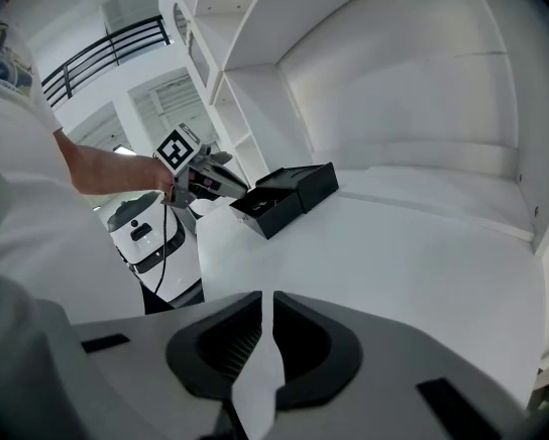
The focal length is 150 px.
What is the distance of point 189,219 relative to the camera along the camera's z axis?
1.563 meters

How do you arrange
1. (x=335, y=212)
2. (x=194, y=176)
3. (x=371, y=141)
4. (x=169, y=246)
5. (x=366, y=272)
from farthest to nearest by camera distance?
(x=169, y=246)
(x=371, y=141)
(x=335, y=212)
(x=194, y=176)
(x=366, y=272)

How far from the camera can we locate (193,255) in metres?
1.154

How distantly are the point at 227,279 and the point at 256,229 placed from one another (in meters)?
0.134

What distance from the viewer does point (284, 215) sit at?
1.132 ft

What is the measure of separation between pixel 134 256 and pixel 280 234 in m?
1.209

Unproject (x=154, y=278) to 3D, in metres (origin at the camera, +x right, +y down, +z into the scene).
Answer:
(-0.938, 0.458, 0.972)

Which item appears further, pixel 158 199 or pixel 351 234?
pixel 158 199

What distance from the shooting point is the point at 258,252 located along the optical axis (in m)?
0.311

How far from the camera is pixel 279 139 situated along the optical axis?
56.4 cm

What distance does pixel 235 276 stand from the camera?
274 millimetres

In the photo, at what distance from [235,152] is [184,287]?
3.697 ft

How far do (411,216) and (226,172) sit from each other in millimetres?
378

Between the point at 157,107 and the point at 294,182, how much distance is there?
3.163m

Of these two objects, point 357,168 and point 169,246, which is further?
point 169,246

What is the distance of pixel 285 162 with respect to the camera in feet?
1.967

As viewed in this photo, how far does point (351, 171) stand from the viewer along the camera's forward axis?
50.4 cm

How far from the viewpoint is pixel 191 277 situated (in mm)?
1136

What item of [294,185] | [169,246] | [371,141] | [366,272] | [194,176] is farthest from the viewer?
[169,246]

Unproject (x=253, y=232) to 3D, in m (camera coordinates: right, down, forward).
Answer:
(-0.054, 0.033, 0.394)

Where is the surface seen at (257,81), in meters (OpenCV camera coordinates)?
(-0.060, -0.530, 0.464)

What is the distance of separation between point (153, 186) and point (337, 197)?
42.7 cm
